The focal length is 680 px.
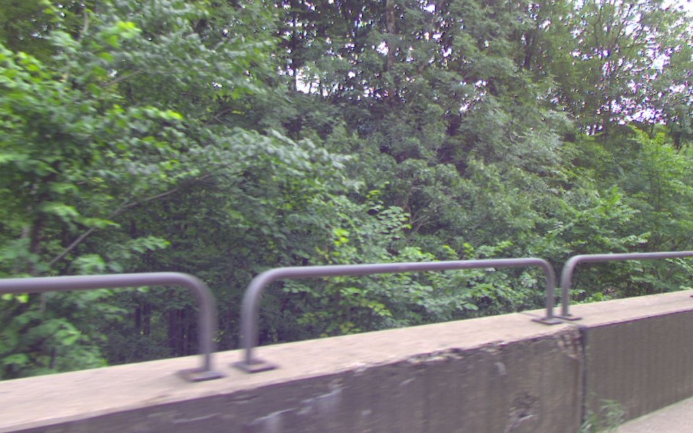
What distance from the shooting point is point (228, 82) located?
11.8 metres

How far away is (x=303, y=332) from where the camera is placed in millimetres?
14527

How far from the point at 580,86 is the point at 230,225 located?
2284 centimetres

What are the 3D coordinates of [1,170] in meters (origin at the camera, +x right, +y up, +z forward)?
(-3.63, 0.46, 6.99)

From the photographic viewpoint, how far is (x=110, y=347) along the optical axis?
13456 mm

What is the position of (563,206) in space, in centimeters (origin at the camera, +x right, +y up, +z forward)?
(541, 24, 1716)

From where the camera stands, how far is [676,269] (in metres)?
24.1

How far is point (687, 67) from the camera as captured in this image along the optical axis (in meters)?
29.5

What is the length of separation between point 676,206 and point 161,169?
679 inches

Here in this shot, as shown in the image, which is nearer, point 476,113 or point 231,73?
point 231,73

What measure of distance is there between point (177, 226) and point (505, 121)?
439 inches

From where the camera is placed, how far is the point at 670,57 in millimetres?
31171

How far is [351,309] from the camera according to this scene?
10.0 metres

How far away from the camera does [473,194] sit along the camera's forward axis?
1395 centimetres

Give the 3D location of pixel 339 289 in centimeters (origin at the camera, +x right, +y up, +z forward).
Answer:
(-12, -105, 1010)

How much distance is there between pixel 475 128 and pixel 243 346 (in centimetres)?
891

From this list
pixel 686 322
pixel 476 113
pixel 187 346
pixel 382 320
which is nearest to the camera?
pixel 686 322

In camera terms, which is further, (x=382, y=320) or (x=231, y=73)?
(x=231, y=73)

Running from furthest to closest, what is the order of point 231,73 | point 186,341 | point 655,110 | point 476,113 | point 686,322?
point 655,110
point 186,341
point 476,113
point 231,73
point 686,322

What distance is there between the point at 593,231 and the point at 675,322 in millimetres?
12995

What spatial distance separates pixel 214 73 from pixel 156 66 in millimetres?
852

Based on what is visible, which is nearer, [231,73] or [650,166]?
[231,73]

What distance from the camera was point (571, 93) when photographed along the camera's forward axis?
2945 centimetres
